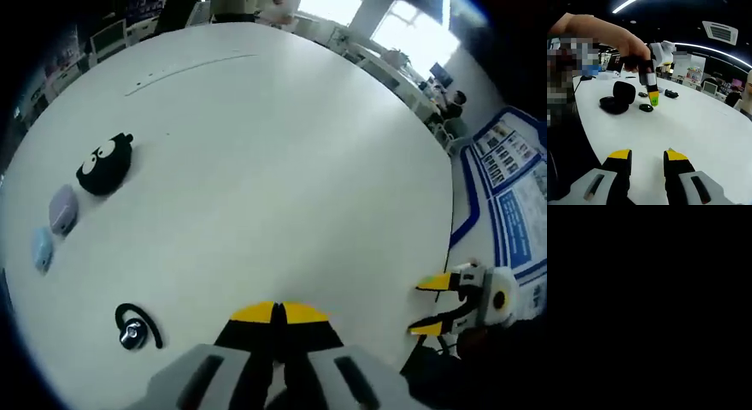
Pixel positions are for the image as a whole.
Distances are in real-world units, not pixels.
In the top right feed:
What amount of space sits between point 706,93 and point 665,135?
107.40 inches

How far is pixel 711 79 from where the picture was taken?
214.2 cm

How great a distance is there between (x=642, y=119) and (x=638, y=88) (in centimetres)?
31.0

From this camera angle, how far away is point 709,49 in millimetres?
2795

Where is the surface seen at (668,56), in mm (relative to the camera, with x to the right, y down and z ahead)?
(54, -127, 224)

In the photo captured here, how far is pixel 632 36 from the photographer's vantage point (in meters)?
0.169

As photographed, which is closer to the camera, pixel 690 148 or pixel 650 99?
pixel 690 148

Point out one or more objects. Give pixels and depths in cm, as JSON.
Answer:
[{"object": "open black clamshell earbud case", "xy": [616, 100], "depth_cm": 24.6}, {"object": "black ear-hook earbud", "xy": [646, 107], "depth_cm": 26.2}]

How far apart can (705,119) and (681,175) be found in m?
0.299

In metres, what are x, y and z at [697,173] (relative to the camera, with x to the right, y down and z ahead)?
(0.039, 0.056, 0.047)

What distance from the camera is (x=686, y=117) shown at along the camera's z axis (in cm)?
27.1

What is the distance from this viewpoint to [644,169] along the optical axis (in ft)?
0.320

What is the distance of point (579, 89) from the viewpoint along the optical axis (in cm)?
33.3

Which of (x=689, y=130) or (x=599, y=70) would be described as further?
(x=599, y=70)

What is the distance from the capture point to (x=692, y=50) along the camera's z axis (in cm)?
408.0

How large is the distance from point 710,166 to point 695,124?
0.146 metres

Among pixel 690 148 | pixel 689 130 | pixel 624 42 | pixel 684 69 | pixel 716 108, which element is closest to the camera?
pixel 690 148

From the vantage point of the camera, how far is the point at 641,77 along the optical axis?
0.233 meters
